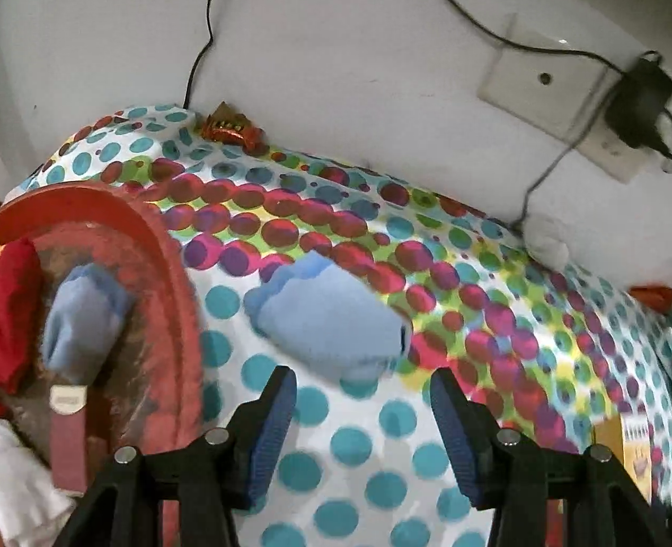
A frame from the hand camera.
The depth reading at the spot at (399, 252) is 26.1 centimeters.
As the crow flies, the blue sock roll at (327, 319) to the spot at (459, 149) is 20.4 centimeters.
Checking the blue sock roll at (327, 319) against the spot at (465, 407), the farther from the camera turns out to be the blue sock roll at (327, 319).
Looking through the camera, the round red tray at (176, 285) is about 17.0 centimeters away.
